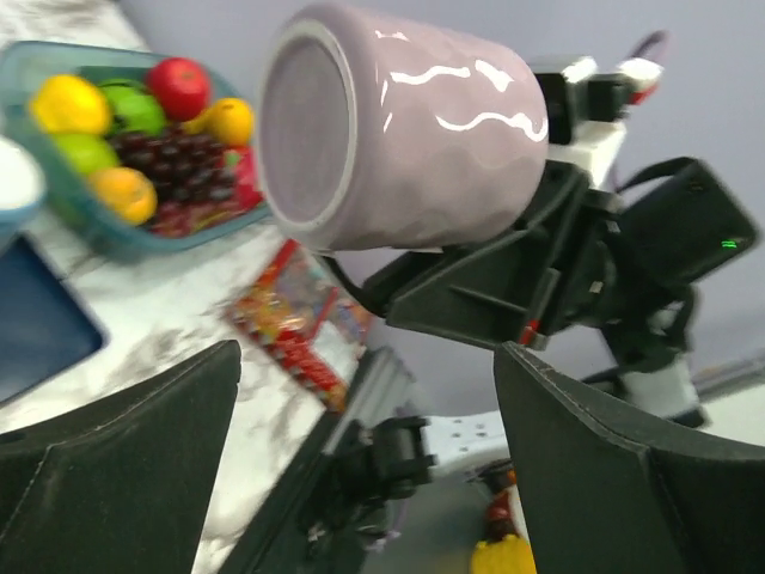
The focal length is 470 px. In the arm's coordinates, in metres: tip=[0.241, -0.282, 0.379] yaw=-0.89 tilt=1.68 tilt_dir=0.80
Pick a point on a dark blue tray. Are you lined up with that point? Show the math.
Dark blue tray: at (49, 334)
Going straight down, the gripper lands: left of the picture
Offset right in the picture ≈ -0.049 m, after correcting for the viewing angle (in raw pixels, the point is right of the landing spot)
Offset up in the picture ≈ 0.194 m
Picture right, in the arm's axes = (cos(yaw), sin(yaw)) = (cos(-0.89), sin(-0.89)) = (0.629, -0.777)
Picture up, in the arm's axes = (-sin(yaw), cos(yaw)) = (0.777, 0.629)
Move = offset right * picture right + offset up * picture up = -0.049 * (0.629, -0.777) + 0.194 * (0.777, 0.629) = (0.120, 0.160) m
Target = tip + move = (0.241, -0.282) + (0.120, 0.160) = (0.361, -0.122) m
Distance to move = sqrt(0.120^2 + 0.160^2) = 0.200 m
Lined up (within 0.02 m)? 0.200 >= 0.02, so no
